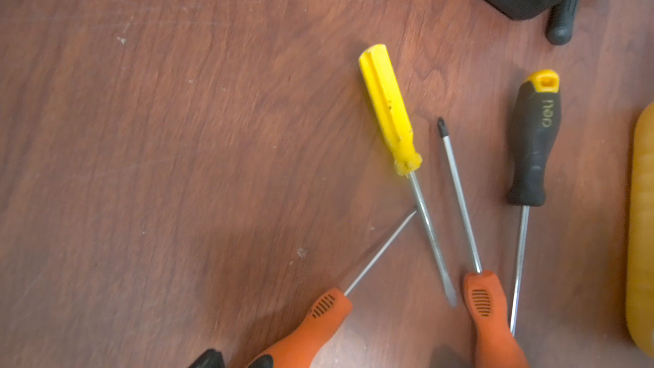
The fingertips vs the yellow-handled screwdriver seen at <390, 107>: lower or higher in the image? lower
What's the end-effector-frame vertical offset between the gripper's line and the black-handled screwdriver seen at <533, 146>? 4.8 centimeters up
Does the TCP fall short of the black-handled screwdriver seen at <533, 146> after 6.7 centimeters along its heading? yes
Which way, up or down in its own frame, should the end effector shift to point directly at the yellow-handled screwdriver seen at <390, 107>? up
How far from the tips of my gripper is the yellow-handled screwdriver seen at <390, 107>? approximately 12.1 centimeters
